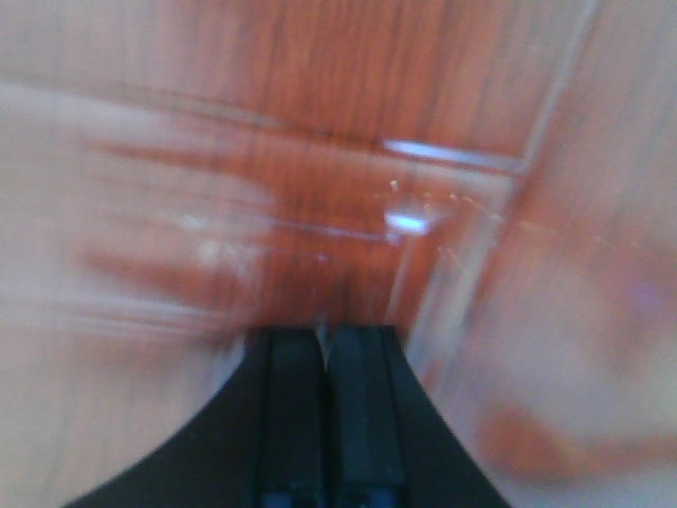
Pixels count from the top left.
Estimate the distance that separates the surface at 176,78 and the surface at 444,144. 2.0 inches
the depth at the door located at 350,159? 4.0 inches
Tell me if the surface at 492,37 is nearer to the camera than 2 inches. no
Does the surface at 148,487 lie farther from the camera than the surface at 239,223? no
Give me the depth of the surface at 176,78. 3.6 inches
